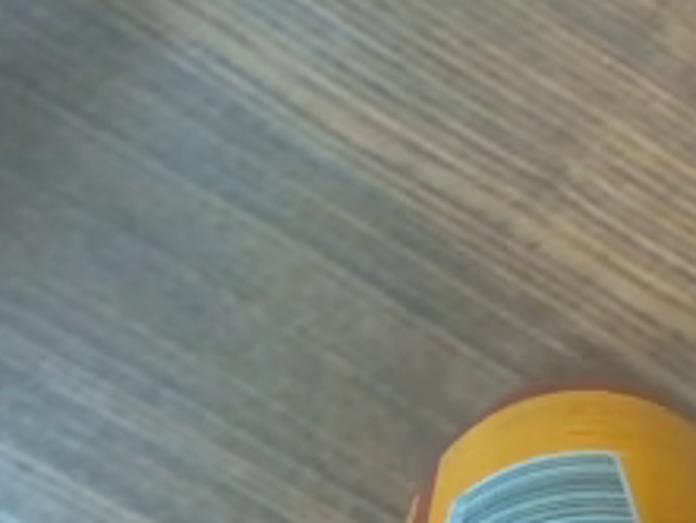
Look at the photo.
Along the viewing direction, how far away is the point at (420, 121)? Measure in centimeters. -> Measured from the camera, the point at (420, 121) is 21.6 cm away.
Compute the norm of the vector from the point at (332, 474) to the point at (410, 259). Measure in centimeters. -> The actual distance between the point at (332, 474) and the point at (410, 259) is close to 4.8 cm.
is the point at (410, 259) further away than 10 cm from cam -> Yes
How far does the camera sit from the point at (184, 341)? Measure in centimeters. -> The point at (184, 341) appears at a camera distance of 22.6 cm.
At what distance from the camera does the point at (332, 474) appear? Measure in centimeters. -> The distance from the camera to the point at (332, 474) comes out to 22.1 cm.
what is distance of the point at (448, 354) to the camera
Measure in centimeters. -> The depth at the point at (448, 354) is 21.6 cm.
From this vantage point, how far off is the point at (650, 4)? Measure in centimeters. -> From the viewpoint of this photo, the point at (650, 4) is 20.7 cm away.
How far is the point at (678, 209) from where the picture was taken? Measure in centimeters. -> The point at (678, 209) lies at roughly 20.7 cm from the camera.
